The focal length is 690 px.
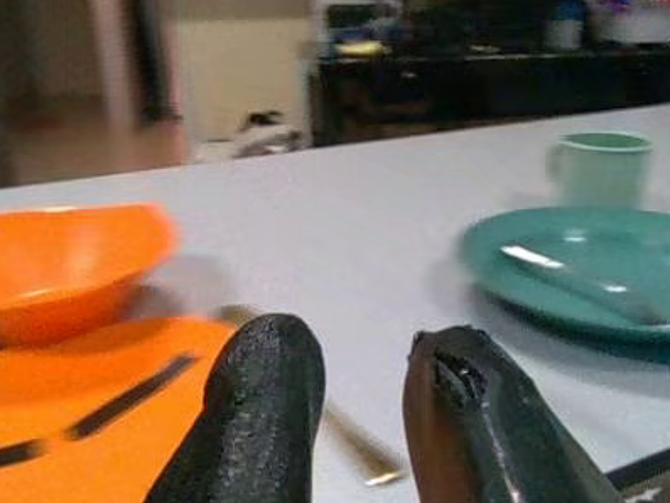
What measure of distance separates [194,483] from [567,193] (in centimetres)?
60.3

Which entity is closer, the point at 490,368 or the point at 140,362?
the point at 490,368

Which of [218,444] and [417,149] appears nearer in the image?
[218,444]

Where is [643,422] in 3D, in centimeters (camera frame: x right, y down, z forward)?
(15.8, 8.8, 35.6)

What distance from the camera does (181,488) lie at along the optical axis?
6.4 cm

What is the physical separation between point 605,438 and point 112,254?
1.135ft

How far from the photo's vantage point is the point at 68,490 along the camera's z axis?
30.1cm

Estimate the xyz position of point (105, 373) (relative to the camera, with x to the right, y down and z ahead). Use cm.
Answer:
(-13.2, 7.1, 38.9)

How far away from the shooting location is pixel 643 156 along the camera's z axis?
1.915 ft

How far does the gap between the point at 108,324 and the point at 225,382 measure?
1.256 ft

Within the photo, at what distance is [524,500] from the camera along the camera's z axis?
0.201 ft

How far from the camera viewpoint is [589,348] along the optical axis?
0.421m

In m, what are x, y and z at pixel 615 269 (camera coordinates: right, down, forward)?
(0.205, 0.014, 0.515)

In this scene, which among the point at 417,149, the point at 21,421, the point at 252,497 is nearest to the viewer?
the point at 252,497

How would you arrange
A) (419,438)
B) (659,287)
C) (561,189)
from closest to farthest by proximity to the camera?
(419,438) < (659,287) < (561,189)

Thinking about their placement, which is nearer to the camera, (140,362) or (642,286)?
(140,362)

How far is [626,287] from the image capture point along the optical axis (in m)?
0.490

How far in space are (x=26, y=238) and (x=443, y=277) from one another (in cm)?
31.1

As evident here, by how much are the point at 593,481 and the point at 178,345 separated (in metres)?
0.367

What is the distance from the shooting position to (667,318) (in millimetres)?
454

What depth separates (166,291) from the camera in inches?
20.05

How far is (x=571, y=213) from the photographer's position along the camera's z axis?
55.5cm

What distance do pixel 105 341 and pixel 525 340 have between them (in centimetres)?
26.0
